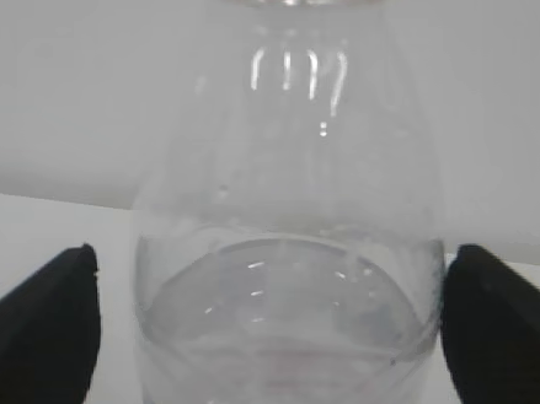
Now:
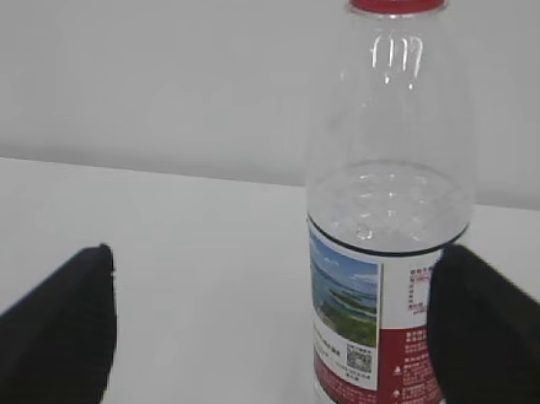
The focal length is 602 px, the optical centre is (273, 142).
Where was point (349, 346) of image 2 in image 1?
out of view
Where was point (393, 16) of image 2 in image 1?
[289, 0]
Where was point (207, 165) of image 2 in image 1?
[77, 179]
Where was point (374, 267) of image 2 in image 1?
out of view
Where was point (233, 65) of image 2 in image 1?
[105, 54]
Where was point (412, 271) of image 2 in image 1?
out of view
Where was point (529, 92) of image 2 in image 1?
[479, 103]
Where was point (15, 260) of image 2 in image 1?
out of view
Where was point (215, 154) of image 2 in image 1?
[88, 166]
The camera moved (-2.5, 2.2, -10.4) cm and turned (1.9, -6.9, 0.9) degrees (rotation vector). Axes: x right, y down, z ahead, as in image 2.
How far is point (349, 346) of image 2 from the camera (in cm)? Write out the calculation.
Same point in image 1: out of view, so can't triangulate
Depth by eye: about 24.5 cm
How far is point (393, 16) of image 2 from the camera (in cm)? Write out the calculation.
Same point in image 1: (289, 0)
Lens distortion: small
Corrected for the turn = (289, 0) rotated by (-1.9, 6.9, -0.9) degrees = (360, 19)
Parallax in x = 360 - 393 = -33 px
Pixels from centre = 360 - 273 = 87 px
Depth = (focal length * move right - pixels from centre * move ahead) / parallax = (602 * (-2.5) - 87 * (-10.4)) / (-33) = (-1505 - (-904.8)) / (-33) = -600.2 / (-33) = 18.2 cm
